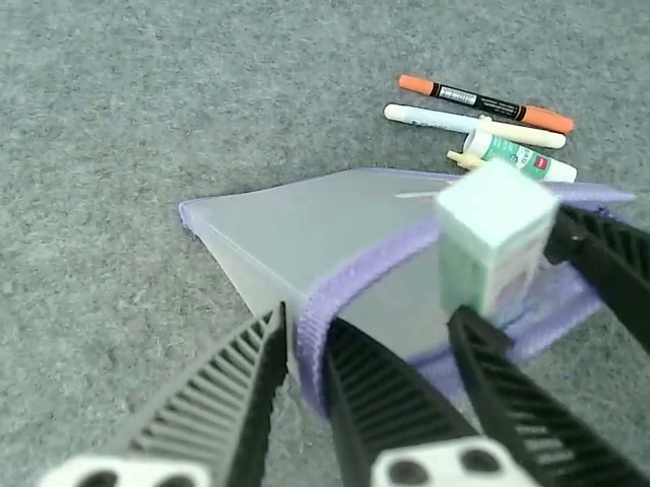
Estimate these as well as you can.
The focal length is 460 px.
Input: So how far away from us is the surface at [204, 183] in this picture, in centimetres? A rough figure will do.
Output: 31 cm
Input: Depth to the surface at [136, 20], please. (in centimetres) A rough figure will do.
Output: 33 cm
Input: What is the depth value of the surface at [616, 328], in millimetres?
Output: 328 mm
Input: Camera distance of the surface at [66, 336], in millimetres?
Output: 271 mm
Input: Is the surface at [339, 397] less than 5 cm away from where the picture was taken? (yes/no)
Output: No
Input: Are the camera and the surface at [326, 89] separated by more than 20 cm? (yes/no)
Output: Yes
